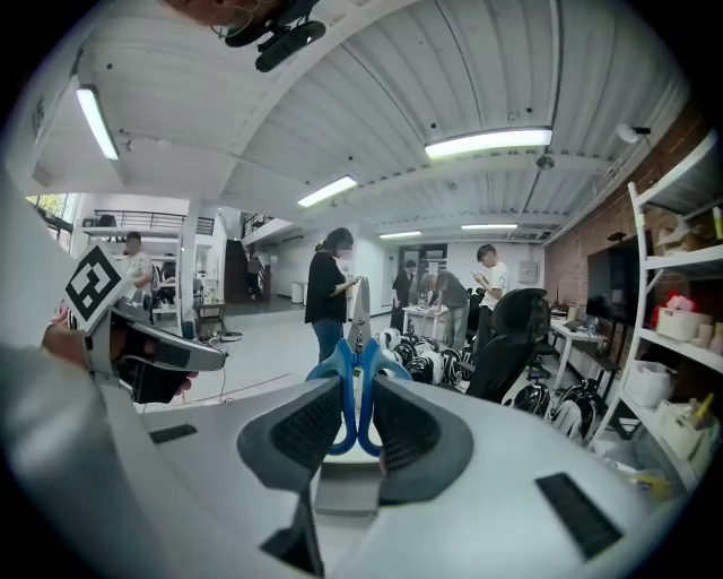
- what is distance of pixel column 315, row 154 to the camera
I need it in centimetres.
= 184.4
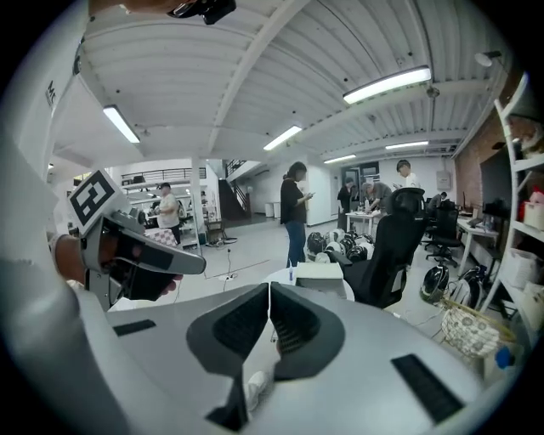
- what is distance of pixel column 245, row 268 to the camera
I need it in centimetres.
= 200.0
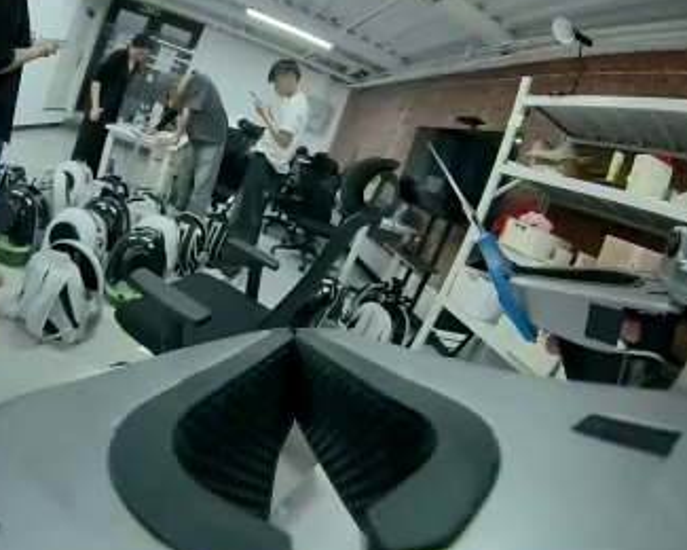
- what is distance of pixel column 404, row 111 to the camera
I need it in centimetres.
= 369.1
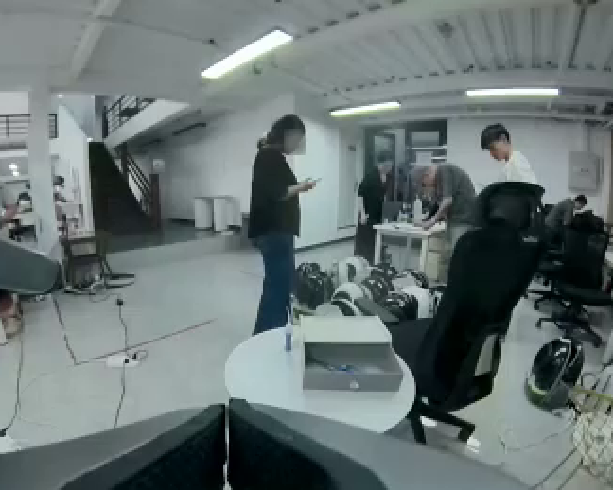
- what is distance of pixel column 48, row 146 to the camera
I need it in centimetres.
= 238.3
